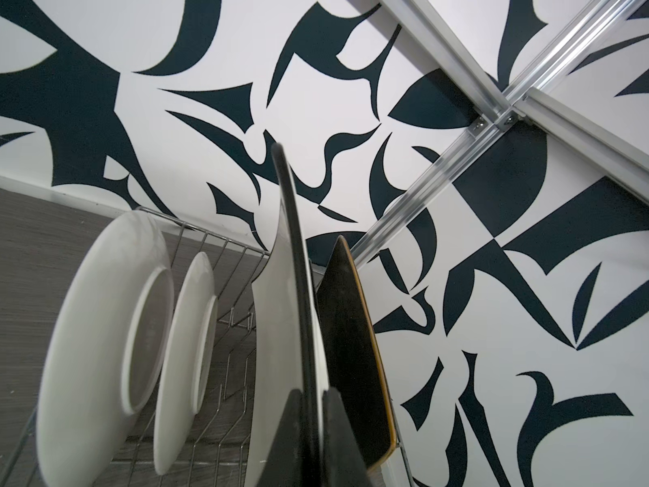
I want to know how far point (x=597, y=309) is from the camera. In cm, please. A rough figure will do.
roughly 32 centimeters

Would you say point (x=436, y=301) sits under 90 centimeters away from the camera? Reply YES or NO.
YES

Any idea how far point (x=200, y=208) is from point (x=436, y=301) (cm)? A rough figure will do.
roughly 43 centimeters

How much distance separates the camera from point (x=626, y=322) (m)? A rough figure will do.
roughly 0.30 meters

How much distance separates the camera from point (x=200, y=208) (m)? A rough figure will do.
roughly 0.46 meters

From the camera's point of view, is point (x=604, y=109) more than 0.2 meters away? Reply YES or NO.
YES

